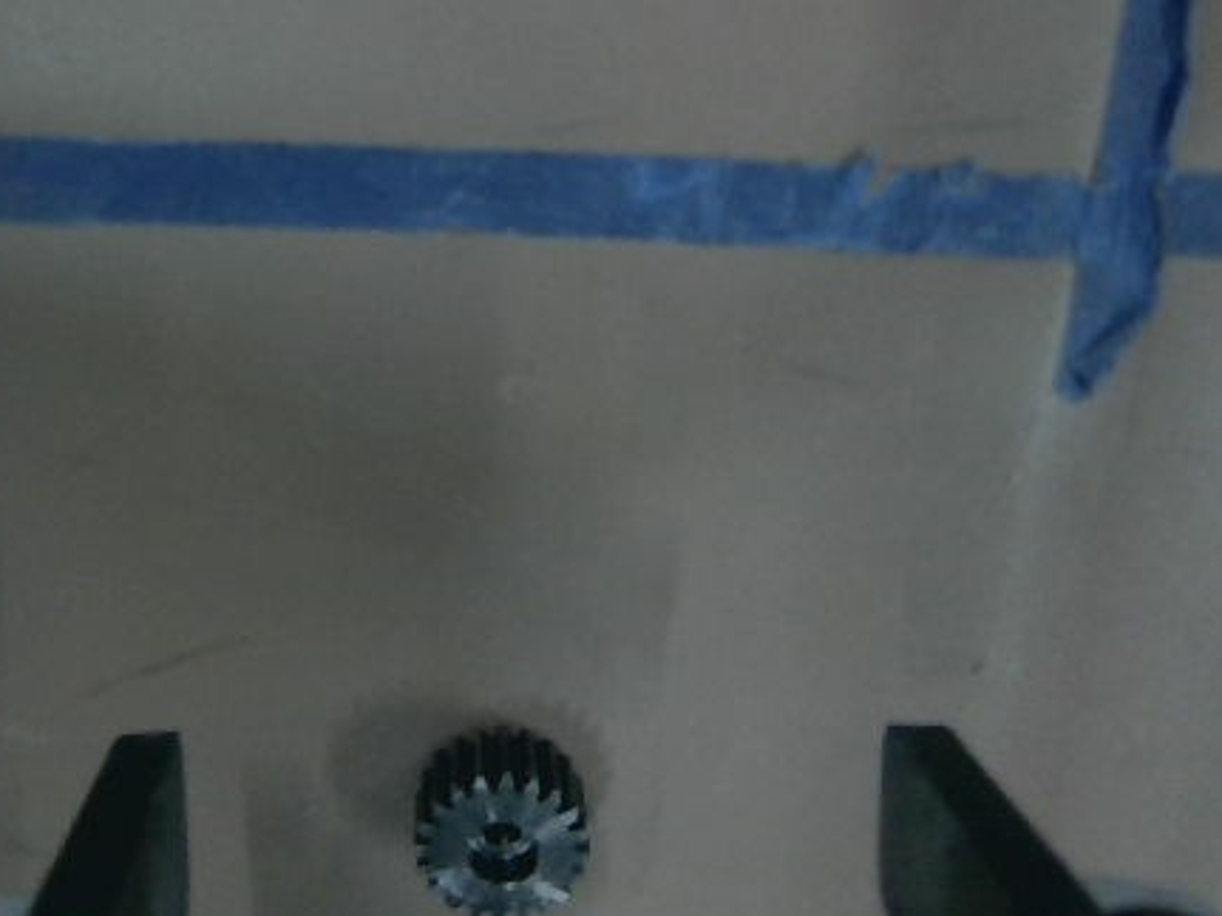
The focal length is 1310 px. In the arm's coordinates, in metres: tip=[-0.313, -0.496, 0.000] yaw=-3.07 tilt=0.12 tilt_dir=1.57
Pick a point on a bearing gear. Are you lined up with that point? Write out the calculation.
Bearing gear: pixel (503, 832)
Spot straight below the gripper: (522, 733)
Gap right in the image ≈ -0.003 m
Gap up in the image ≈ -0.012 m
Image right, in the arm's axes = (cos(yaw), sin(yaw)) = (cos(-3.07), sin(-3.07)) = (-0.997, -0.072)
Image up, in the arm's axes = (-sin(yaw), cos(yaw)) = (0.072, -0.997)
Move = gap right × image right + gap up × image up = -0.003 × (-0.997, -0.072) + (-0.012) × (0.072, -0.997) = (0.002, 0.012) m
Target = tip + move = (-0.313, -0.496) + (0.002, 0.012) = (-0.311, -0.484) m
Distance to move = √(0.002² + 0.012²) = 0.012 m
Lined up (within 0.02 m)? 0.012 < 0.02, so yes
